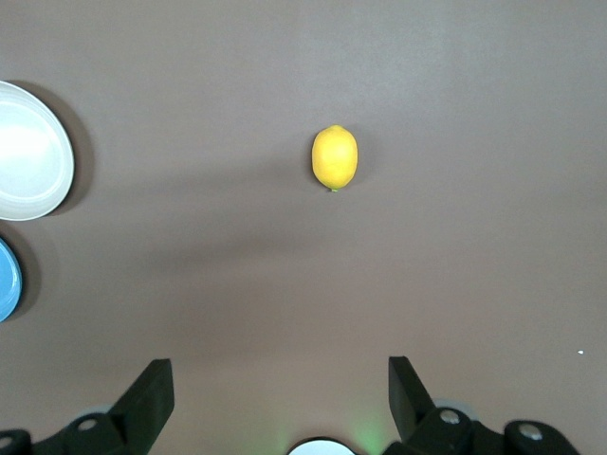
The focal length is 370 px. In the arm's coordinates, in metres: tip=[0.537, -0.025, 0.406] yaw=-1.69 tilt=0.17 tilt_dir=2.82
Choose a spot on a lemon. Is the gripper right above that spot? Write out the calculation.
Lemon: pixel (334, 149)
Where the gripper would land: (304, 192)
Offset right in the picture ≈ 0.042 m
Offset up in the picture ≈ 0.068 m
Picture right, in the arm's axes = (cos(yaw), sin(yaw)) = (cos(-1.69), sin(-1.69)) = (-0.119, -0.993)
Picture up, in the arm's axes = (-sin(yaw), cos(yaw)) = (0.993, -0.119)
Move = offset right × picture right + offset up × picture up = 0.042 × (-0.119, -0.993) + 0.068 × (0.993, -0.119) = (0.063, -0.050) m
New position = tip + move = (0.537, -0.025) + (0.063, -0.050) = (0.600, -0.075) m
Distance to move = √(0.063² + (-0.050)²) = 0.080 m
Lined up (within 0.02 m)? 0.080 ≥ 0.02, so no
